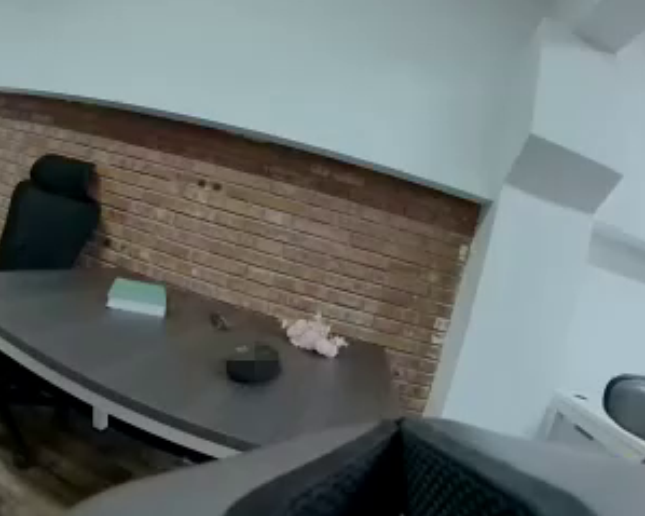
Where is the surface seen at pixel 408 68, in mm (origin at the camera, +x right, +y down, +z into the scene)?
(309, -750, 1137)

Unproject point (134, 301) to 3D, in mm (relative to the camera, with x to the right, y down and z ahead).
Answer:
(-547, 121, 920)

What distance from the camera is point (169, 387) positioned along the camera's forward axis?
576 millimetres

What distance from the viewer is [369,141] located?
1.15 m

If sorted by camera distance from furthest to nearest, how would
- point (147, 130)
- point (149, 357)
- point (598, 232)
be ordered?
1. point (147, 130)
2. point (598, 232)
3. point (149, 357)

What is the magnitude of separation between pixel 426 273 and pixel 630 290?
3.555 ft

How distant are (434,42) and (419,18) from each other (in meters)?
0.13

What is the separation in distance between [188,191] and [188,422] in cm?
106.5

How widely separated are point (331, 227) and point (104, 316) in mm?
817

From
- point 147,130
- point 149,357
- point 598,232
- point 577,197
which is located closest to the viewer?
point 149,357

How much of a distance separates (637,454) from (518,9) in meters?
1.82

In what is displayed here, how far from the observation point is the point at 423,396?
1.23 metres

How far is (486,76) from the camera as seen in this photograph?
3.633 feet

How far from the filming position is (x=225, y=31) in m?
1.21

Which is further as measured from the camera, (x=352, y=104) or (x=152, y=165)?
(x=152, y=165)

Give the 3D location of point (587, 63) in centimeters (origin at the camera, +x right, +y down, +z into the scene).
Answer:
(95.3, -75.8, 85.3)

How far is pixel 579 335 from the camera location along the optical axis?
1165mm

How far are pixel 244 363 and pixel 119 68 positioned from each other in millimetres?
1410

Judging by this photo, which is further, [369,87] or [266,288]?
[266,288]

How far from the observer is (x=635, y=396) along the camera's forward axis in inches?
3.75

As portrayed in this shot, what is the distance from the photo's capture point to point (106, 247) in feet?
4.54

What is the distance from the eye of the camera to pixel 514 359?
100.1cm

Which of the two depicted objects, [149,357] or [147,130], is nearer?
[149,357]
